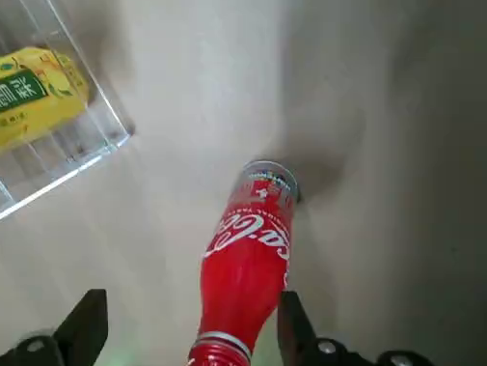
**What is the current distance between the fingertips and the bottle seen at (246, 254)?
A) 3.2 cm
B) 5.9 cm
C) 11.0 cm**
B

